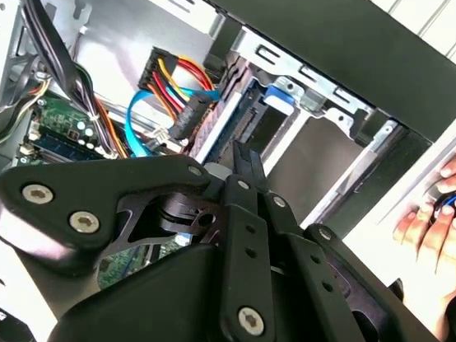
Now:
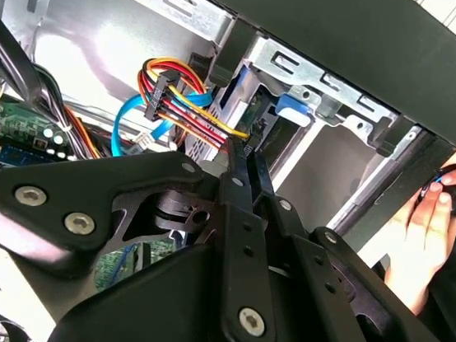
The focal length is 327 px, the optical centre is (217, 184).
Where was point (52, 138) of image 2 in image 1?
[83, 131]
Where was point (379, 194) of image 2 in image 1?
[359, 183]
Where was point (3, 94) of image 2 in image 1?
[48, 89]
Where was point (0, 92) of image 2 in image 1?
[45, 86]
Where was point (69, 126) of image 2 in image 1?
[97, 115]
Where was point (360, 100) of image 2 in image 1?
[336, 91]
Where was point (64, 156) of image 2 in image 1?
[92, 147]
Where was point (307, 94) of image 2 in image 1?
[291, 86]
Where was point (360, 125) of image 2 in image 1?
[341, 118]
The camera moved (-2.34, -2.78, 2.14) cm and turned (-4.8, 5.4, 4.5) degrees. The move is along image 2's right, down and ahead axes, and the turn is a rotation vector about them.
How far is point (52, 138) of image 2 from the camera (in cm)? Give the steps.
In image 1: (83, 131)
Lens distortion: small
Corrected for the turn = (83, 131) rotated by (4.8, -5.4, -4.5) degrees = (38, 112)
Parallax in y = 112 - 138 = -26 px
Pixels from centre = 112 - 184 = -72 px
Depth = (focal length × move down - pixels from centre × move ahead) / parallax = (327 × (-2.78) - (-72) × 2.14) / (-26) = (-909.06 - (-154.08)) / (-26) = -754.98 / (-26) = 29.0 cm
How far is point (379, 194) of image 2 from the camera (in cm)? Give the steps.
In image 1: (359, 183)
Lens distortion: small
Corrected for the turn = (359, 183) rotated by (4.8, -5.4, -4.5) degrees = (323, 146)
Parallax in x = 323 - 379 = -56 px
Pixels from centre = 323 - 217 = 106 px
Depth = (focal length × move right - pixels from centre × move ahead) / parallax = (327 × (-2.34) - 106 × 2.14) / (-56) = (-765.18 - 226.84) / (-56) = -992.02 / (-56) = 17.7 cm
